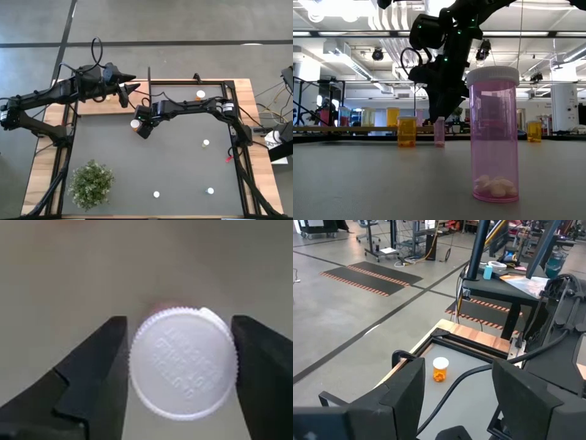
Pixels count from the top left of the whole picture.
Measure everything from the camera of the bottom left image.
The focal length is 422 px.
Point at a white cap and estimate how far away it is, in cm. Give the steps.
Position in the image: (182, 365)
Edge pixels: (183, 307), (183, 420)
Span in pixels = 420 - 307 = 113 px
True span ≈ 2.7 cm
Distance = focal length · true span / span in pixels = 422 · 2.7 / 113 = 10.1 cm
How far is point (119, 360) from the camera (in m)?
0.086
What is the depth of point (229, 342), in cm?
10.2
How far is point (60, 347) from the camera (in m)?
0.167
